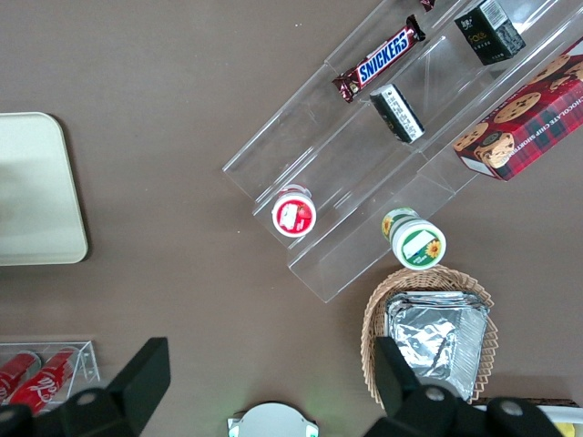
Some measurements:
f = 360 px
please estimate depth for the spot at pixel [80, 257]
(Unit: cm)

62.8 cm from the camera.

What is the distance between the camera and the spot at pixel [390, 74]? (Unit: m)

0.520 m from the camera.

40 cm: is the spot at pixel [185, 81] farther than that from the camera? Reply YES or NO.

YES.

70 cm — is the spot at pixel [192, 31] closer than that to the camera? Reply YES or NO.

YES.

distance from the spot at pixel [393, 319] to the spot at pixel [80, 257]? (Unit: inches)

Straight line: 21.3 in.

